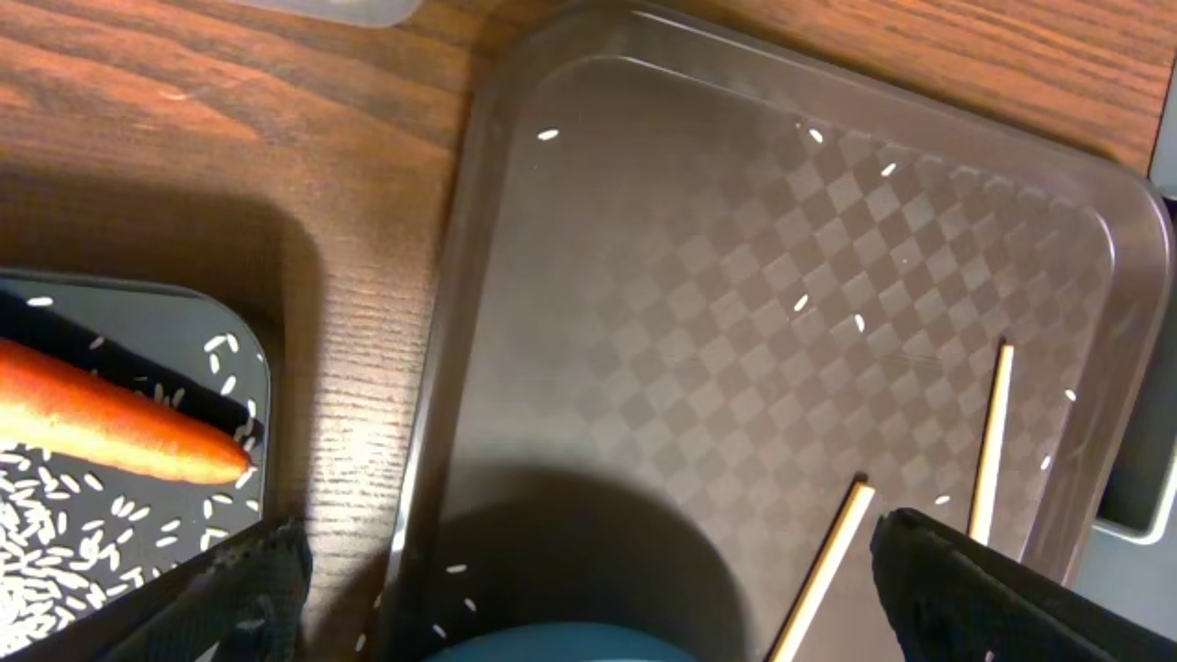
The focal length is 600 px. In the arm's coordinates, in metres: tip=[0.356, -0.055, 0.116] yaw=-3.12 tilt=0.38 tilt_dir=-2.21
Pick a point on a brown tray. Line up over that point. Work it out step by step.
Brown tray: at (749, 265)
Where the gripper would land: (508, 372)
Offset right in the picture ≈ 0.092 m
Offset up in the picture ≈ 0.038 m
Picture right, in the arm's axes = (cos(yaw), sin(yaw)) = (cos(-3.12), sin(-3.12)) = (-1.000, -0.022)
Picture up, in the arm's axes = (-sin(yaw), cos(yaw)) = (0.022, -1.000)
Move = offset right × picture right + offset up × picture up = 0.092 × (-1.000, -0.022) + 0.038 × (0.022, -1.000) = (-0.091, -0.040) m
Target = tip + move = (0.356, -0.055) + (-0.091, -0.040) = (0.265, -0.095) m
Length of the move = √((-0.091)² + (-0.040)²) = 0.099 m
Lined up already (within 0.02 m)? 0.099 ≥ 0.02, so no
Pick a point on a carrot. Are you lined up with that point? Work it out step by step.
Carrot: at (70, 414)
Where the gripper would land: (508, 372)
Offset right in the picture ≈ -0.126 m
Offset up in the picture ≈ -0.003 m
Picture right, in the arm's axes = (cos(yaw), sin(yaw)) = (cos(-3.12), sin(-3.12)) = (-1.000, -0.022)
Picture up, in the arm's axes = (-sin(yaw), cos(yaw)) = (0.022, -1.000)
Move = offset right × picture right + offset up × picture up = -0.126 × (-1.000, -0.022) + (-0.003) × (0.022, -1.000) = (0.126, 0.006) m
Target = tip + move = (0.356, -0.055) + (0.126, 0.006) = (0.482, -0.049) m
Length of the move = √(0.126² + 0.006²) = 0.126 m
Lined up (within 0.02 m)? 0.126 ≥ 0.02, so no
